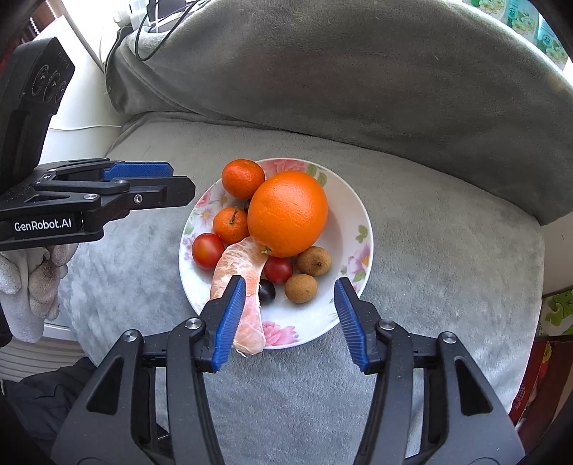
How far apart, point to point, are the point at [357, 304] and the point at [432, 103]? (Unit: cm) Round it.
Approx. 19 centimetres.
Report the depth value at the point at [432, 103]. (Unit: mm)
Approx. 145 millimetres.
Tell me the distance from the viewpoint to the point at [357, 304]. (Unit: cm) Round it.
Approx. 9 centimetres.
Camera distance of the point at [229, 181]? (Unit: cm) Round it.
Approx. 20 centimetres.
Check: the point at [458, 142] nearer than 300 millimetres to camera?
Yep.
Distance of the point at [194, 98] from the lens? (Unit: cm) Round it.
Approx. 27 centimetres.
